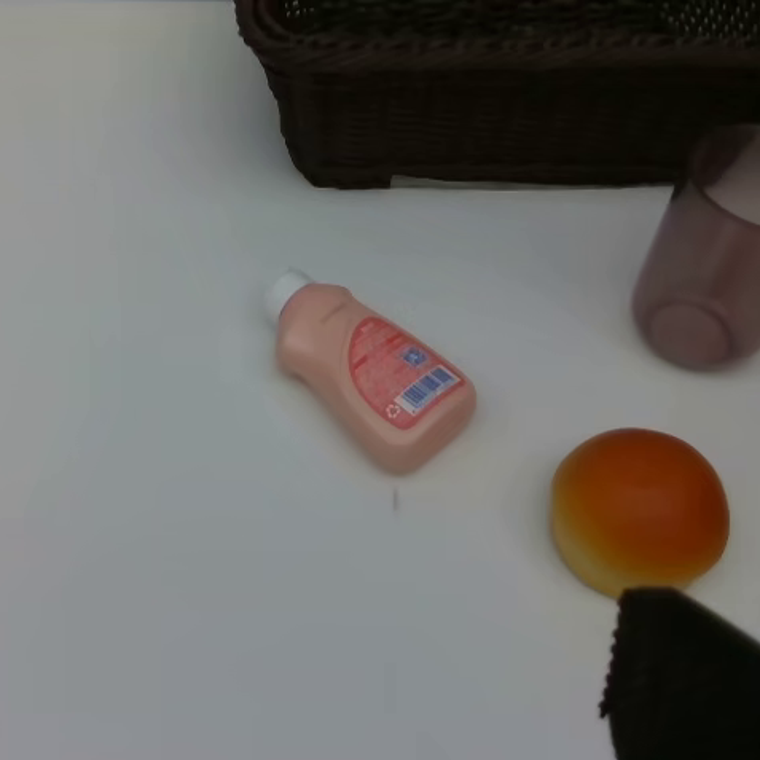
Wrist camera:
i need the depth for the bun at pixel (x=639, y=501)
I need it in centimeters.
It's roughly 36.4 cm from the lens.

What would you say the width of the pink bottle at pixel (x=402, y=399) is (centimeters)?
I'd put it at 4.7 cm.

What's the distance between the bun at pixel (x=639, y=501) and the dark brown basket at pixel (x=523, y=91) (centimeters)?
It's about 20.9 cm.

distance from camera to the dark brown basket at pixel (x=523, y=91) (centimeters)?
It's about 46.6 cm away.

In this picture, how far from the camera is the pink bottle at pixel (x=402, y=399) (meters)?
0.406 m.

